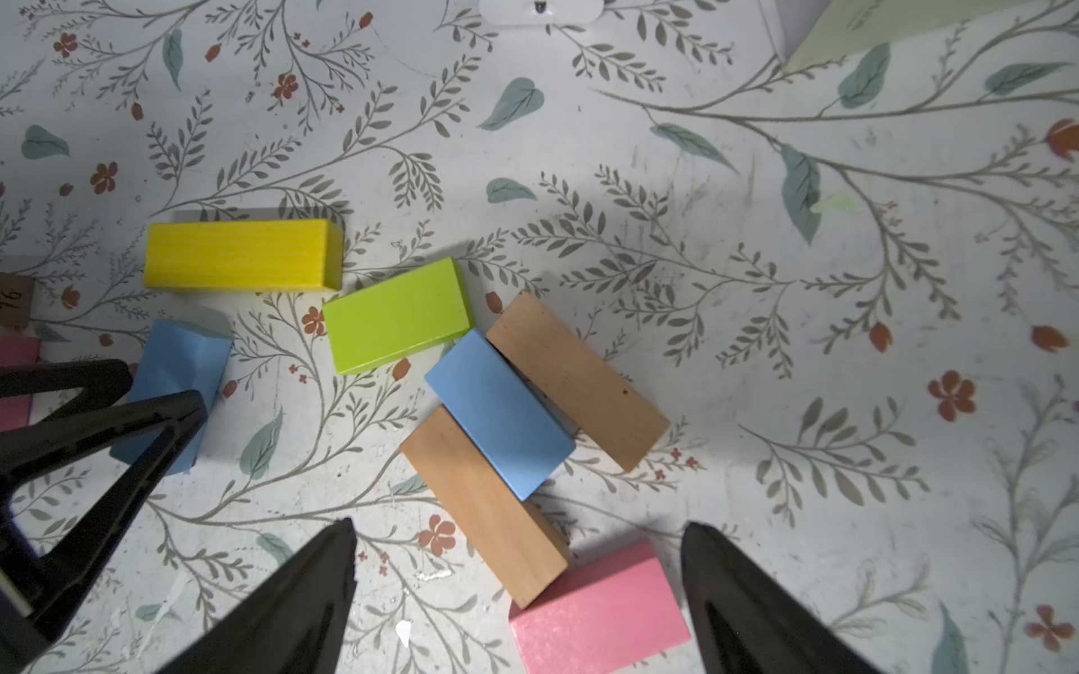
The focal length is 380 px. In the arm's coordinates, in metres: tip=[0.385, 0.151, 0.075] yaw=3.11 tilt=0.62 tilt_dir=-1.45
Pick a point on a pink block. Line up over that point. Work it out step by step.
Pink block: pixel (599, 613)
Spot straight below the gripper: (539, 491)
Offset right in the picture ≈ 0.023 m
Offset up in the picture ≈ -0.040 m
Picture right, in the arm's axes = (cos(yaw), sin(yaw)) = (cos(3.11), sin(3.11)) = (-1.000, 0.032)
Picture up, in the arm's axes = (-sin(yaw), cos(yaw)) = (-0.032, -1.000)
Move = offset right × picture right + offset up × picture up = 0.023 × (-1.000, 0.032) + (-0.040) × (-0.032, -1.000) = (-0.022, 0.041) m
Target = tip + move = (0.385, 0.151) + (-0.022, 0.041) = (0.363, 0.192) m
Length of the move = √((-0.022)² + 0.041²) = 0.047 m
Lined up already (within 0.02 m)? 0.047 ≥ 0.02, so no
